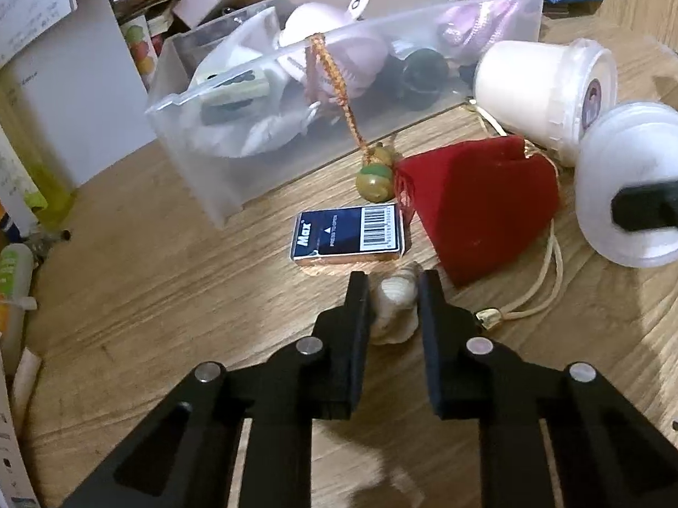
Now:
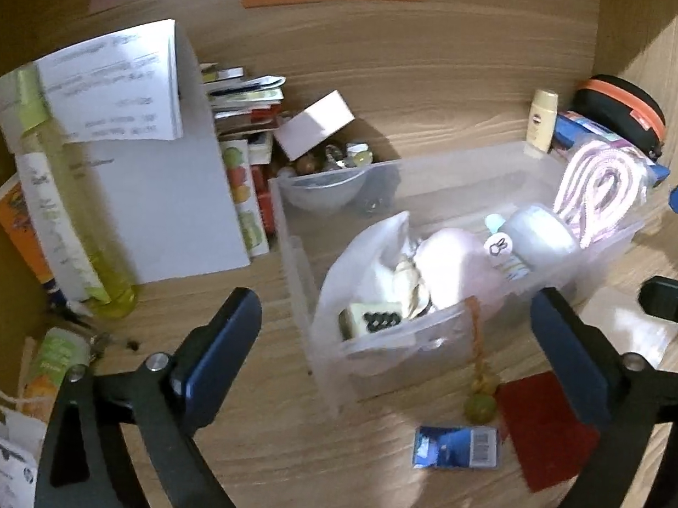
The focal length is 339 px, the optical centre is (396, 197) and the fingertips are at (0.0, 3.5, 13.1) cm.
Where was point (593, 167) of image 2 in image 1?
out of view
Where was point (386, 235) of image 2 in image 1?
[249, 25]
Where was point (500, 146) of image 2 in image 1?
out of view
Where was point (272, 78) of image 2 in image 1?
out of view
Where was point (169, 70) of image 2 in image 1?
out of view
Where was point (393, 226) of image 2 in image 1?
[257, 18]
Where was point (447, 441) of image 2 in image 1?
[332, 223]
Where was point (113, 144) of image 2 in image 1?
[33, 54]
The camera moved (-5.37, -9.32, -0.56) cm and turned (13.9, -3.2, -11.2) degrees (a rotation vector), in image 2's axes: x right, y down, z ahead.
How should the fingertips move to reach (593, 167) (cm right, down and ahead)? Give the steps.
In image 1: out of view, so can't triangulate
Depth ≈ 24.4 cm
Right of the camera ≈ 16.3 cm
Down from the camera ≈ -2.4 cm
From the fingertips = (right, down, depth) − fingertips = (16.3, -2.4, 24.4) − (0.0, 3.5, 13.1) = (16.3, -5.9, 11.3) cm
Would closing now pinch that exact spot? no
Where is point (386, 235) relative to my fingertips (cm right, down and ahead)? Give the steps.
In image 1: (249, 25)
Lens distortion: too large to triangulate
Depth ≈ 19.7 cm
Right of the camera = (x − centre x) × depth ÷ focal length = (386 − 396) × 19.7 ÷ 339 = -0.6 cm
Down from the camera = (y − centre y) × depth ÷ focal length = (235 − 197) × 19.7 ÷ 339 = 2.2 cm
From the fingertips = (right, down, depth) − fingertips = (-0.6, 2.2, 19.7) − (0.0, 3.5, 13.1) = (-0.6, -1.3, 6.6) cm
Would closing now pinch that exact spot? no
